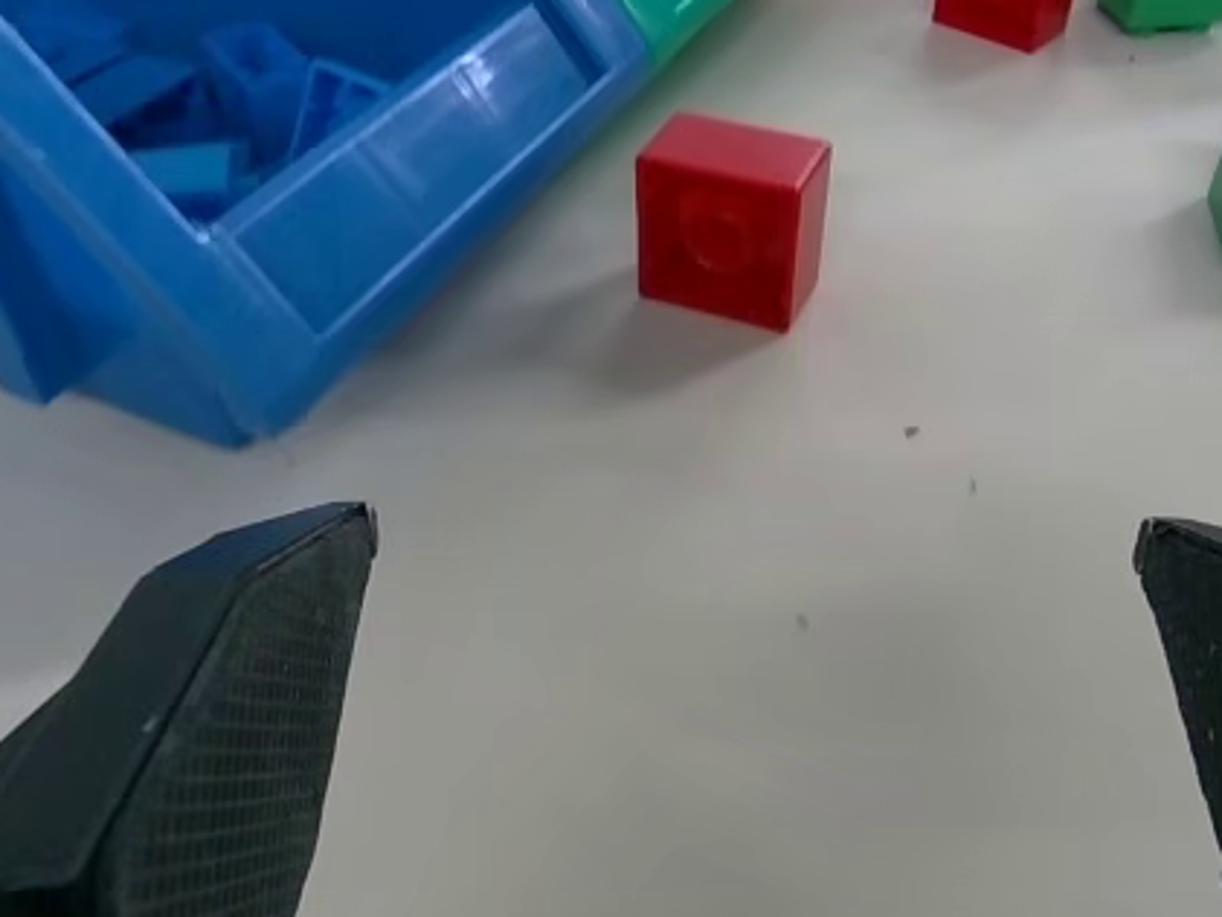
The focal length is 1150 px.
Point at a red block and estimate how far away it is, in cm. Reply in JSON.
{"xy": [727, 195], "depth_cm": 20.4}
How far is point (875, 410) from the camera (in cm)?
20.5
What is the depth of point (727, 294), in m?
0.219
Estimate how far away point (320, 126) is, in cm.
19.9
